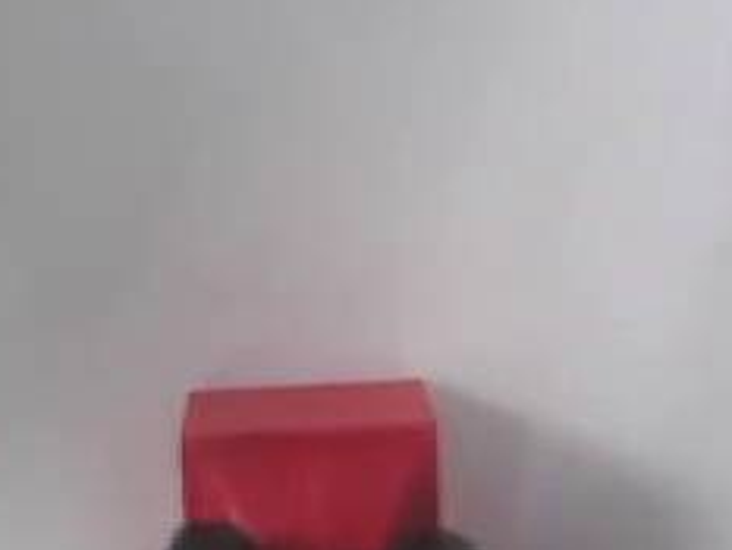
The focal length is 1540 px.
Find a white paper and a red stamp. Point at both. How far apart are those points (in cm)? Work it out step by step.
White paper: pixel (563, 89), depth ≈ 12.7 cm
Red stamp: pixel (309, 473), depth ≈ 11.9 cm
Difference across the image ≈ 3.7 cm
Depth difference = 12.7 - 11.9 = 0.8 cm
Total distance = √(difference across the image² + depth difference²) = √(3.7² + 0.8²) = 3.8 cm
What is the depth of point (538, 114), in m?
0.127
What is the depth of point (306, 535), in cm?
11.7
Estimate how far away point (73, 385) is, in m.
0.131
